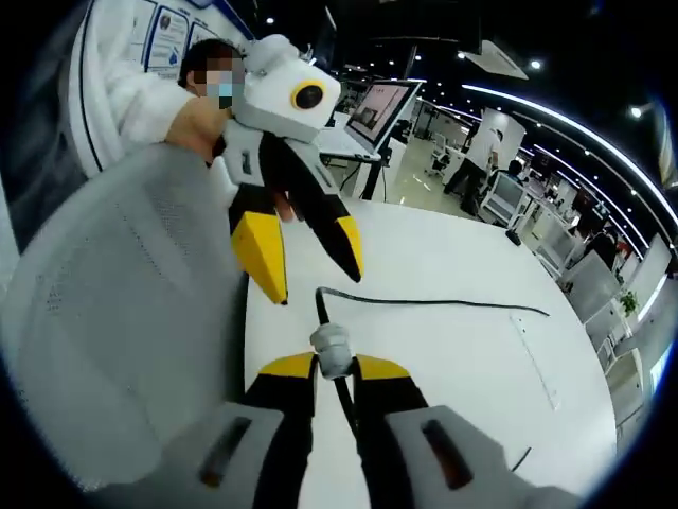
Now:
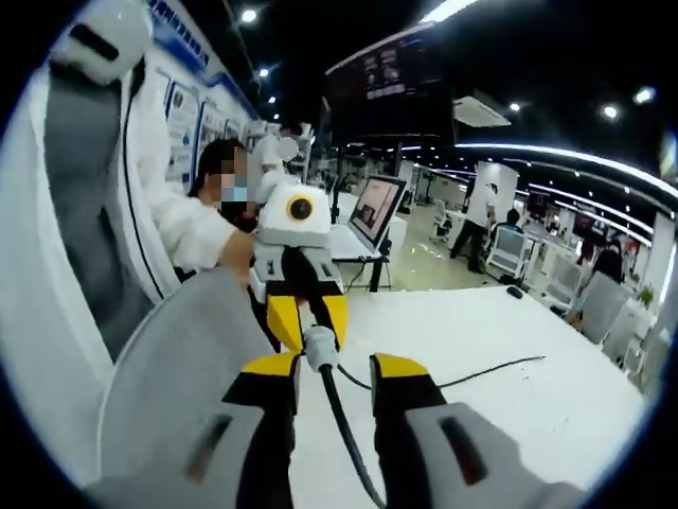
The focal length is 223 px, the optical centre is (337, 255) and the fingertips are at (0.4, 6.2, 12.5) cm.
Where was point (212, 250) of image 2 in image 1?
[163, 122]
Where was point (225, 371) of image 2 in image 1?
[174, 267]
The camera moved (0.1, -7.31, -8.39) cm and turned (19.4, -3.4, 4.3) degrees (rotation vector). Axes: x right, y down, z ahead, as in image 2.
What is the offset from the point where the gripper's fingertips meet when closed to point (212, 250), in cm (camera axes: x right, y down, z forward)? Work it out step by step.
Match in image 1: (163, 122)
Lens distortion: too large to triangulate
Estimated depth ≈ 29.9 cm
Right of the camera ≈ -18.9 cm
Down from the camera ≈ -0.7 cm
Offset = (right, down, depth) - fingertips = (-18.9, -0.7, 29.9) - (0.4, 6.2, 12.5) = (-19.3, -6.9, 17.4) cm
Would closing now pinch that exact spot? no
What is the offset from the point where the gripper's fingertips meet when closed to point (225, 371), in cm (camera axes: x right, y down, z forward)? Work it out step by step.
Match in image 1: (174, 267)
Lens distortion: too large to triangulate
Estimated depth ≈ 26.7 cm
Right of the camera ≈ -16.6 cm
Down from the camera ≈ 17.2 cm
Offset = (right, down, depth) - fingertips = (-16.6, 17.2, 26.7) - (0.4, 6.2, 12.5) = (-17.0, 11.0, 14.2) cm
Would closing now pinch that exact spot? no
